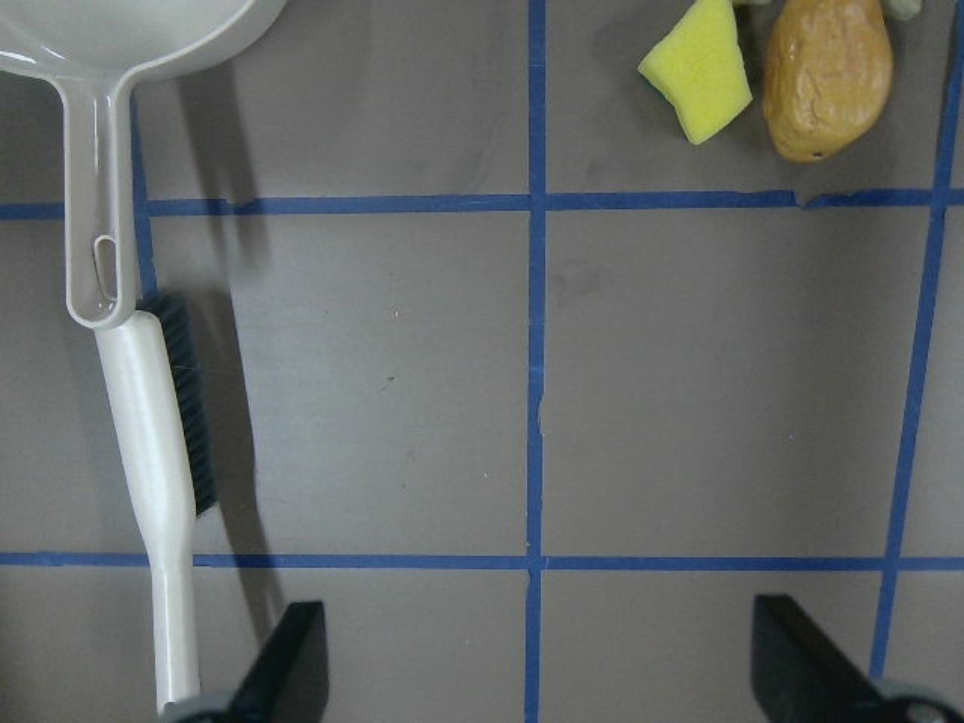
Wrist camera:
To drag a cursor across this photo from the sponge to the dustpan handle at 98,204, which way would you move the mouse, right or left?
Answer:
Left.
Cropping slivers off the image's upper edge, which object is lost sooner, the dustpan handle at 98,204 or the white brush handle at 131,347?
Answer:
The dustpan handle.
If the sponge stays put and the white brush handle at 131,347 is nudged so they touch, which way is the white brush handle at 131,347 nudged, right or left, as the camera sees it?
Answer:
Right.
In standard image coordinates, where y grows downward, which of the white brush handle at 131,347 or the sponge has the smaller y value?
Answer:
The sponge.
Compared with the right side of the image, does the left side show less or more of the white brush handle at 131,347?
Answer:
More.
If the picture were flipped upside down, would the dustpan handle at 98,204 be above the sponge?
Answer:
Yes.
